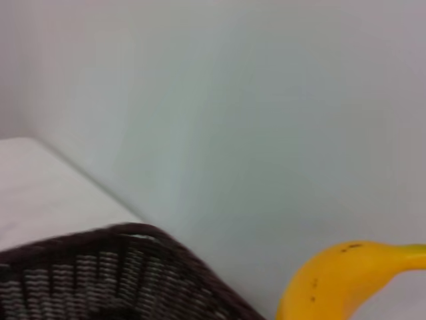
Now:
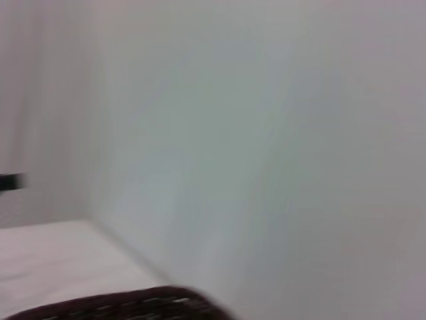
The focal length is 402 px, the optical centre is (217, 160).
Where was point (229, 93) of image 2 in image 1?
[161, 26]
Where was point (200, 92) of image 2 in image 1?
[130, 21]
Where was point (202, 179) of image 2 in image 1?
[136, 118]
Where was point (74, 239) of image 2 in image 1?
[1, 175]
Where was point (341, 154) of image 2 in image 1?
[274, 102]
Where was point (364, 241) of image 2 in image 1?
[291, 187]
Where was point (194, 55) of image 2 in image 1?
out of view
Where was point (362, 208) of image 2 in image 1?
[291, 156]
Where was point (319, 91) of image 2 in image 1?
[255, 33]
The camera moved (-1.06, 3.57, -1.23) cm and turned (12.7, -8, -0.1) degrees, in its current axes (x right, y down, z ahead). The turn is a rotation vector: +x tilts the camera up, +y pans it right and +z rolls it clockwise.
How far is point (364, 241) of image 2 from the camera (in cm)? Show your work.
In image 1: (291, 187)
Lens distortion: small
Corrected for the turn = (291, 187) rotated by (-12.7, 8, 0.1) degrees = (356, 283)
Parallax in y = 283 - 241 = 42 px
Pixels from centre = 283 - 160 = 123 px
Depth = (focal length * move down - pixels from centre * move ahead) / parallax = (402 * 3.57 - 123 * (-1.23)) / 42 = (1435.14 - (-151.29)) / 42 = 1586.43 / 42 = 37.8 cm
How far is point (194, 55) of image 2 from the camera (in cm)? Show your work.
In image 1: out of view, so can't triangulate
Depth ~ 52.1 cm
